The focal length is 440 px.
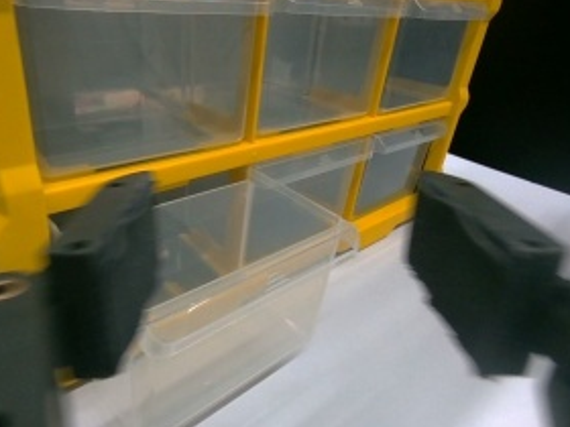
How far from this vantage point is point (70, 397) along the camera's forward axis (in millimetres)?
230

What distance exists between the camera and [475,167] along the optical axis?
0.61m

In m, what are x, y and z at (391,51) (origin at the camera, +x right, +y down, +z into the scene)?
(0.075, -0.114, 0.319)

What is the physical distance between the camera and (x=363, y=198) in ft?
1.28

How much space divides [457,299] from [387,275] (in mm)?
290

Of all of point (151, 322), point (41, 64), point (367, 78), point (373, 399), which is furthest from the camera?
point (367, 78)

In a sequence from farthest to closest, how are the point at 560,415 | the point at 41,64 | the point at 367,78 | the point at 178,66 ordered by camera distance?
the point at 367,78 → the point at 178,66 → the point at 41,64 → the point at 560,415

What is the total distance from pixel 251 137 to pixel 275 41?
0.05 m

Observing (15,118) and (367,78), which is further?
(367,78)

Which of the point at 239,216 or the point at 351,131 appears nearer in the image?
the point at 239,216

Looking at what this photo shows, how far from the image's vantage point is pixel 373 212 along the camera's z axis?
1.356 ft

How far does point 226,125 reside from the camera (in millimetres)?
246

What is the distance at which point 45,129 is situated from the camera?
0.18 m

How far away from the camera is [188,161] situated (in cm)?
22.8

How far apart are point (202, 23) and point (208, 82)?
29mm

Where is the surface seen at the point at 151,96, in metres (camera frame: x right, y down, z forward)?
(-0.064, -0.056, 0.208)

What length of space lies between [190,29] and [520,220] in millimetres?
175

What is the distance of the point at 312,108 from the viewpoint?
292 millimetres

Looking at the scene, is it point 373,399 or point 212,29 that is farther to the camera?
point 373,399

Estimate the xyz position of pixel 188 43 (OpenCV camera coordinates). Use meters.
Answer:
(-0.047, -0.081, 0.210)

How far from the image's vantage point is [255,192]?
26.3 centimetres

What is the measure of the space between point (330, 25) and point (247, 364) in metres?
0.21

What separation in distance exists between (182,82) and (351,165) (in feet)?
0.56
